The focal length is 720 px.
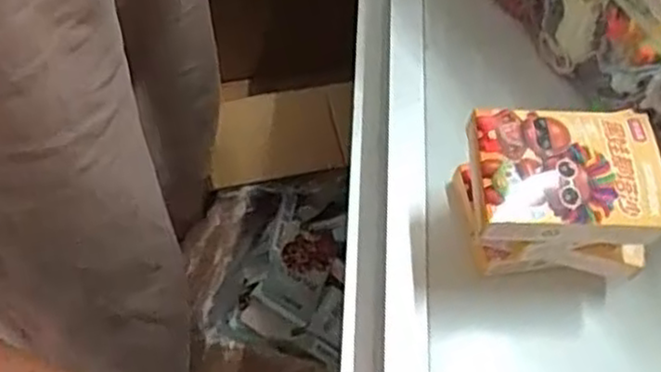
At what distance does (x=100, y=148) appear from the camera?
486 mm

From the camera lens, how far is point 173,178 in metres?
0.830

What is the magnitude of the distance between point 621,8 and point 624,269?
0.493 feet

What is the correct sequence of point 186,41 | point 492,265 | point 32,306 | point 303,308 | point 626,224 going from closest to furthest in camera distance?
point 626,224 < point 492,265 < point 32,306 < point 186,41 < point 303,308

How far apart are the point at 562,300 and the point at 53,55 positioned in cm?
32.6

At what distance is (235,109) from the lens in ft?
3.074

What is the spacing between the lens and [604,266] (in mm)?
388

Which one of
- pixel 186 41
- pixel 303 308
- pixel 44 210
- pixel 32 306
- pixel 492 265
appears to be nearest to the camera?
pixel 492 265

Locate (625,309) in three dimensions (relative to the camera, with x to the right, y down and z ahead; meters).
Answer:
(0.169, 0.071, 0.415)

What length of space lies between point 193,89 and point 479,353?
0.429m

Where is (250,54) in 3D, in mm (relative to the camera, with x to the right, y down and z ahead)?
(-137, -225, 1227)

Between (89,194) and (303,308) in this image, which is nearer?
(89,194)

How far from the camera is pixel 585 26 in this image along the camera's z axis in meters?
0.446

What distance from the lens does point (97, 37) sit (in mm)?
440

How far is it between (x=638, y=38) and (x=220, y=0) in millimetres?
788

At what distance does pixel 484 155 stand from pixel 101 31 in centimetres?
24.8

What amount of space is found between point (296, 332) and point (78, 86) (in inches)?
17.90

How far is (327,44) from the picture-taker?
124.7 centimetres

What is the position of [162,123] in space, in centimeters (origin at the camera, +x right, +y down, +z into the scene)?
(-17.6, -6.5, 74.9)

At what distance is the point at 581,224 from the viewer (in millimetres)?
345

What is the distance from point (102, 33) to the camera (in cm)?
44.4

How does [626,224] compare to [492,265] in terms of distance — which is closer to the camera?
[626,224]

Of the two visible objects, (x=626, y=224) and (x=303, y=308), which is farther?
(x=303, y=308)
